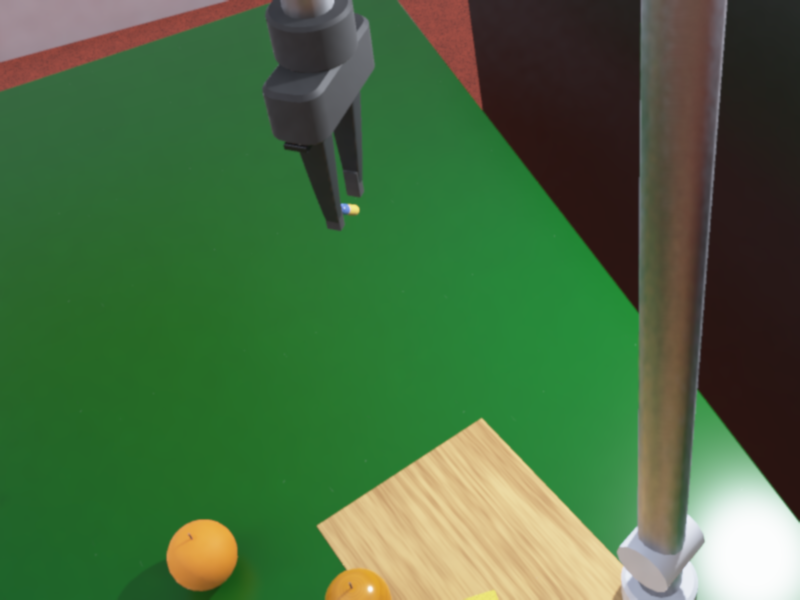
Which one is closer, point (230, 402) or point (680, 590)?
point (680, 590)

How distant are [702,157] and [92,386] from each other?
0.968m

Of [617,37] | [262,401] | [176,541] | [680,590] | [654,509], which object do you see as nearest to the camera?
[654,509]

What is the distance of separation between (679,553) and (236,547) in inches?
18.34

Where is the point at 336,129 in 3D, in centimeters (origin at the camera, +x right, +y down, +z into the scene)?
(-5.9, -15.9, 87.2)

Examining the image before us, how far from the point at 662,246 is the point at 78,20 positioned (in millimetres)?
3516

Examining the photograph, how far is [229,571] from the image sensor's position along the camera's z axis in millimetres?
1002

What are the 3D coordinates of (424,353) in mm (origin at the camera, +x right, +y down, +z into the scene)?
(32, 69, 1206)

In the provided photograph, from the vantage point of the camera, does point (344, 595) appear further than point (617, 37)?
No

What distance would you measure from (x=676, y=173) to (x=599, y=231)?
1.318m

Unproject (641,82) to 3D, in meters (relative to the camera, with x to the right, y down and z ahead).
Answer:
(0.132, -0.119, 0.513)

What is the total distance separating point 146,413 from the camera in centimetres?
121.8

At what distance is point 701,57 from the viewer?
18.84 inches

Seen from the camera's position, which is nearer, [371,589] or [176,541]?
[371,589]

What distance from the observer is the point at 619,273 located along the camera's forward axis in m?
1.804

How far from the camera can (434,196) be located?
1.423 m

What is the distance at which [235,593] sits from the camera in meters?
1.014

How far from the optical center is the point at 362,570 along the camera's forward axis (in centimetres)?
94.6

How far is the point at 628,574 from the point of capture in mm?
913

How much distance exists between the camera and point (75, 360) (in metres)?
1.311

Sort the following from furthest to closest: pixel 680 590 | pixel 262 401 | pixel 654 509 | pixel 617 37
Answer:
pixel 617 37 > pixel 262 401 > pixel 680 590 > pixel 654 509

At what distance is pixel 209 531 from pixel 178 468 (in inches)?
6.63

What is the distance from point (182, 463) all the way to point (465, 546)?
373mm
